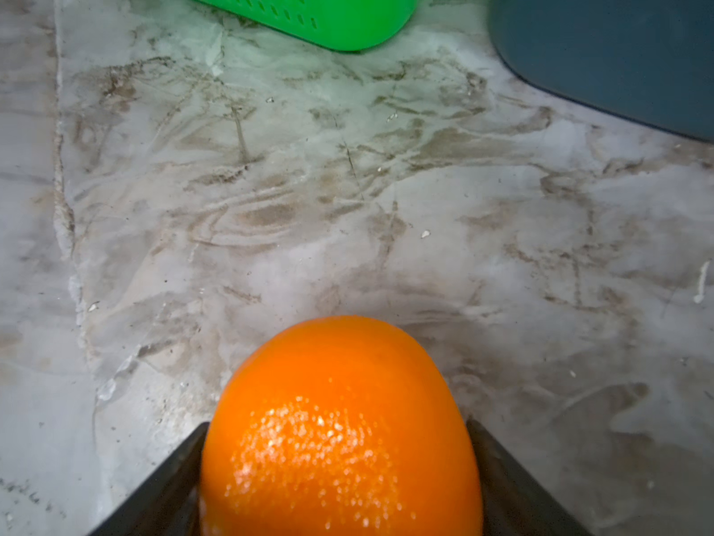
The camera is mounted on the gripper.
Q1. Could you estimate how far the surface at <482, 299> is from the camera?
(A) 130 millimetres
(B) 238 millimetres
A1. A

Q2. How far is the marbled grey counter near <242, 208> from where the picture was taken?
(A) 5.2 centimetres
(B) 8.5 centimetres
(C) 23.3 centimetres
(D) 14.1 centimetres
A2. D

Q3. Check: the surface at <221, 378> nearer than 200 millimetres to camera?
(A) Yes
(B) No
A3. A

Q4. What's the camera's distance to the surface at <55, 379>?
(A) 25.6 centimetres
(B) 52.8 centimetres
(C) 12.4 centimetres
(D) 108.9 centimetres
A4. C

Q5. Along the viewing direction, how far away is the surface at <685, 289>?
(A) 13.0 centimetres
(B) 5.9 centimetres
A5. A

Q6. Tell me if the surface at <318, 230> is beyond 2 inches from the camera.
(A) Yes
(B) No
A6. A

